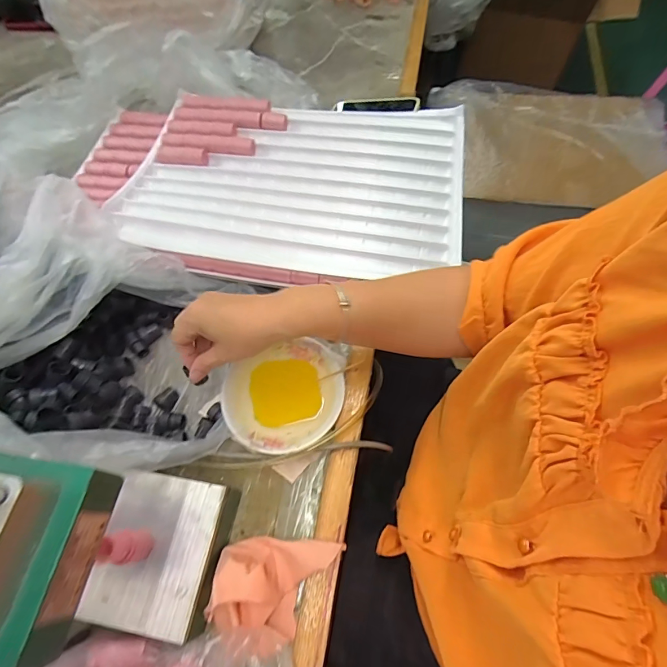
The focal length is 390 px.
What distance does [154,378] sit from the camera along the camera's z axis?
474 mm

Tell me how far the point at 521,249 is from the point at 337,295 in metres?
0.161

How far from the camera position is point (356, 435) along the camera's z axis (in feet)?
1.341

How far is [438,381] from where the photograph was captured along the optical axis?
564 mm

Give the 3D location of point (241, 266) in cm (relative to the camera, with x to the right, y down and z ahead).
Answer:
(-11.0, -8.0, 46.3)

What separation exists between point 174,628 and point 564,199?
3.286ft

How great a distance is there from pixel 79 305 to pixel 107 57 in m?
0.439

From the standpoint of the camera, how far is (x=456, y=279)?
37.7 cm

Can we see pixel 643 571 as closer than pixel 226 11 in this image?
Yes

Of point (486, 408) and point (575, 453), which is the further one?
point (486, 408)

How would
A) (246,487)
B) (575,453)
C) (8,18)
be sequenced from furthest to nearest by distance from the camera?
(8,18) → (246,487) → (575,453)

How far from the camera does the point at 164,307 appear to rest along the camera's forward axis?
1.589 ft

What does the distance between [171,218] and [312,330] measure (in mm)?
266

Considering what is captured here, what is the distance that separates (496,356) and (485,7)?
1680 mm

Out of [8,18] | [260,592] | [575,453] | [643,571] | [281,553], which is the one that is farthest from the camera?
[8,18]

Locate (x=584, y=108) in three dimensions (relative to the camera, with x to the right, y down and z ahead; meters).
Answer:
(0.635, -0.571, 0.984)

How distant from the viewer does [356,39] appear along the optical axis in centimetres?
79.0

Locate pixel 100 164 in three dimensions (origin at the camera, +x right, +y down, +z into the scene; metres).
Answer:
(-0.348, -0.252, 0.580)

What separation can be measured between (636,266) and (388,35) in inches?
32.72

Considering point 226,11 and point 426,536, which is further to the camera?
point 226,11

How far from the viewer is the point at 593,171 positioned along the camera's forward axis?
0.876 metres

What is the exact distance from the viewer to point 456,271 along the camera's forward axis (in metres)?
0.384

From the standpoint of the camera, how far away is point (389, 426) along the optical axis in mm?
573
